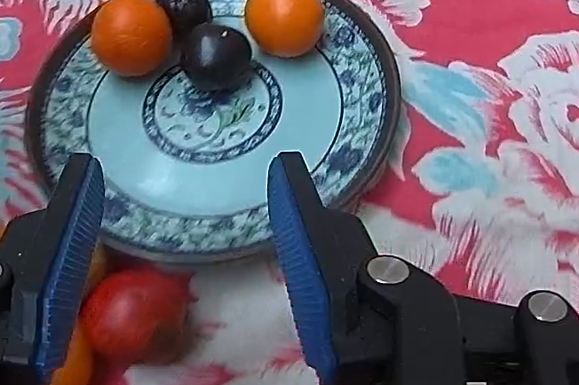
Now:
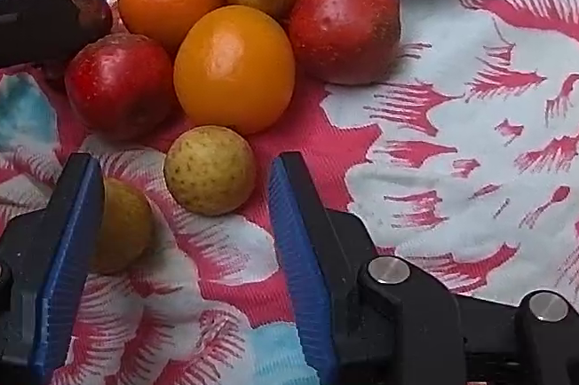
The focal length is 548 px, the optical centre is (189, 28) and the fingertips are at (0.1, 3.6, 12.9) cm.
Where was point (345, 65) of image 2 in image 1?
[137, 354]
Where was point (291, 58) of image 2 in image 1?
[84, 355]
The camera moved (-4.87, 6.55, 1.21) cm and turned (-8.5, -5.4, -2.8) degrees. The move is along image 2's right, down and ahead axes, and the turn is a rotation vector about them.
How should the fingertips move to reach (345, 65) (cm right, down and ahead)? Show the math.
In image 1: (137, 354)
Lens distortion: too large to triangulate
Depth by eye ≈ 13.9 cm
Right of the camera ≈ 4.1 cm
Down from the camera ≈ 1.0 cm
Offset = (right, down, depth) − fingertips = (4.1, 1.0, 13.9) − (0.1, 3.6, 12.9) = (4.0, -2.6, 1.0) cm
Between the fingers? no
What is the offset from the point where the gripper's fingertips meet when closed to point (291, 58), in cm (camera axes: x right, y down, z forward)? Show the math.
In image 1: (84, 355)
Lens distortion: too large to triangulate
Depth by eye ≈ 14.2 cm
Right of the camera = (x − centre x) × depth ÷ focal length = (291 − 189) × 14.2 ÷ 548 = 2.6 cm
Down from the camera = (y − centre y) × depth ÷ focal length = (58 − 28) × 14.2 ÷ 548 = 0.8 cm
Offset = (right, down, depth) − fingertips = (2.6, 0.8, 14.2) − (0.1, 3.6, 12.9) = (2.5, -2.8, 1.3) cm
Between the fingers? no
